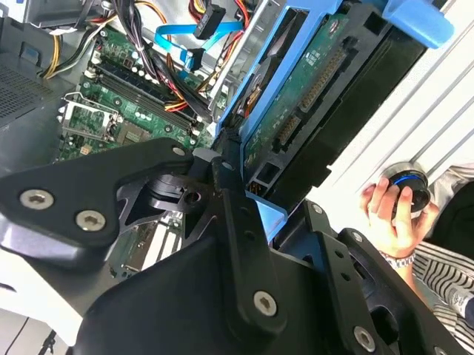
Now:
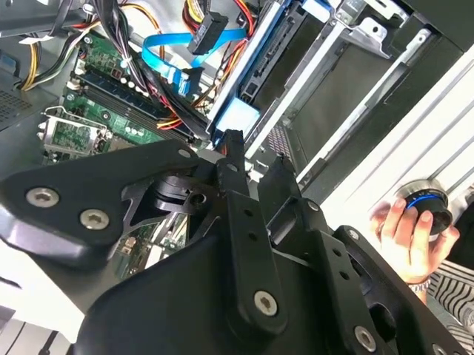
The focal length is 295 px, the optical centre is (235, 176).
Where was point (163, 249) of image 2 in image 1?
[167, 228]
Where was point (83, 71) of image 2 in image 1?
[99, 61]
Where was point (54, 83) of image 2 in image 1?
[72, 72]
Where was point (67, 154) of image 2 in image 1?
[82, 137]
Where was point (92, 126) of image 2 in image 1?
[105, 111]
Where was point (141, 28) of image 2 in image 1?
[150, 23]
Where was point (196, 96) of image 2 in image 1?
[199, 83]
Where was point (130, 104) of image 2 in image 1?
[140, 90]
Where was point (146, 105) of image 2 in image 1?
[154, 92]
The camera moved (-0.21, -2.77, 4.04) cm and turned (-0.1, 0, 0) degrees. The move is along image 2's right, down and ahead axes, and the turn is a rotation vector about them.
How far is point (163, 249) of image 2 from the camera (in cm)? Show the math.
In image 1: (167, 228)
Lens distortion: small
With the camera's turn undone = (167, 228) rotated by (0.1, 0, 0) degrees = (167, 227)
Parallax in y = 227 - 249 = -22 px
Pixels from centre = 227 - 176 = 51 px
Depth = (focal length × move down - pixels from centre × move ahead) / parallax = (295 × (-2.77) - 51 × 4.04) / (-22) = (-817.15 - 206.04) / (-22) = -1023.19 / (-22) = 46.5 cm
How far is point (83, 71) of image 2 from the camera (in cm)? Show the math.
In image 1: (99, 61)
Lens distortion: small
With the camera's turn undone = (99, 61) rotated by (0.1, 0, 0) degrees = (99, 60)
Parallax in x = 99 - 83 = 16 px
Pixels from centre = 99 - 235 = -136 px
Depth = (focal length × move right - pixels from centre × move ahead) / parallax = (295 × (-0.21) - (-136) × 4.04) / 16 = (-61.95 - (-549.44)) / 16 = 487.49 / 16 = 30.5 cm
